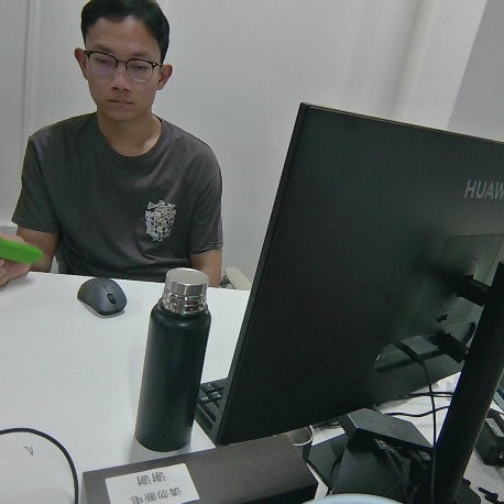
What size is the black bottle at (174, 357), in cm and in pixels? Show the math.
True span ≈ 23.0 cm
Edges: (160, 450), (188, 268)
Apparent span = sqrt((188 - 160)^2 + (450 - 268)^2) = 184 px
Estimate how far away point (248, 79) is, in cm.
215.4
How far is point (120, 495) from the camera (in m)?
0.477
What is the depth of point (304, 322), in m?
0.454
